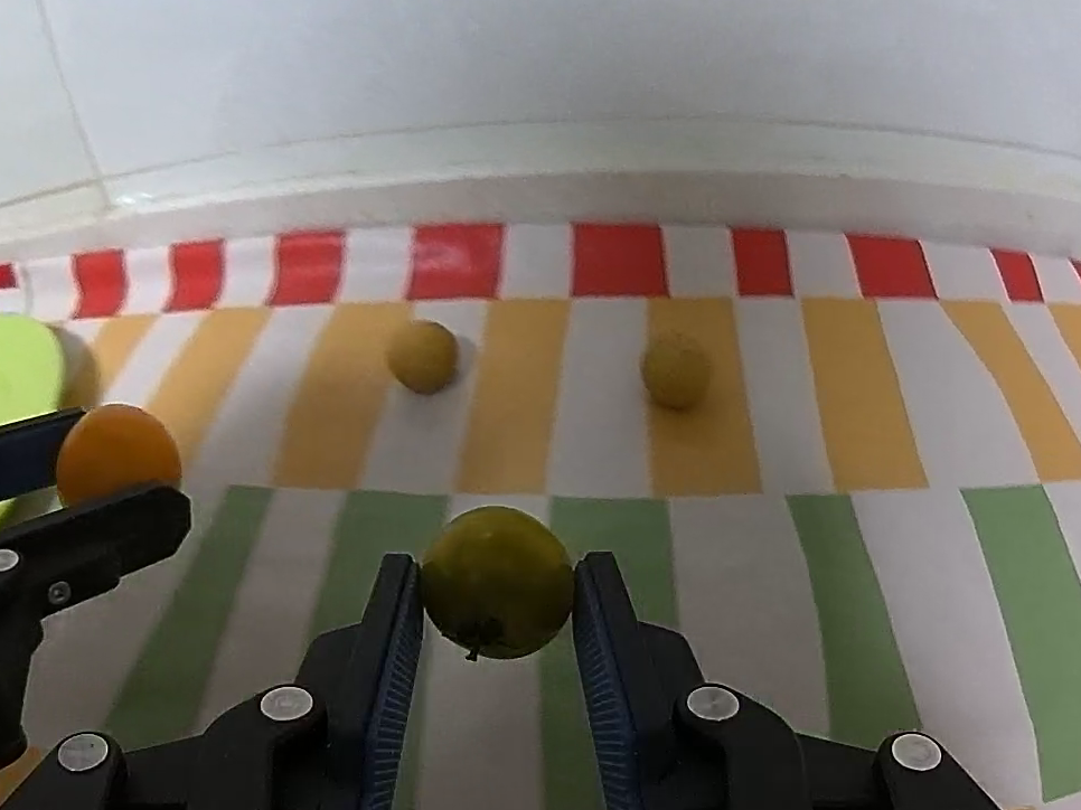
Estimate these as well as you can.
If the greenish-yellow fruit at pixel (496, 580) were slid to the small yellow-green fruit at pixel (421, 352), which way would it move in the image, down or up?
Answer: up
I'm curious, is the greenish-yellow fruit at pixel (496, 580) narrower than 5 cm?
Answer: yes
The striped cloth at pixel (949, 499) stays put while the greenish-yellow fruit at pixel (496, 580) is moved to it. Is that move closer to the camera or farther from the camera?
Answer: farther
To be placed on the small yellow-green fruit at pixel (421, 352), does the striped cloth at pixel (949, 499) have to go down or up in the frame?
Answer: up
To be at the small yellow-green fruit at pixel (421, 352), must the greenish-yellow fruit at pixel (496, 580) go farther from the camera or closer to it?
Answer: farther
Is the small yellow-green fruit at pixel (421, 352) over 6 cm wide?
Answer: no
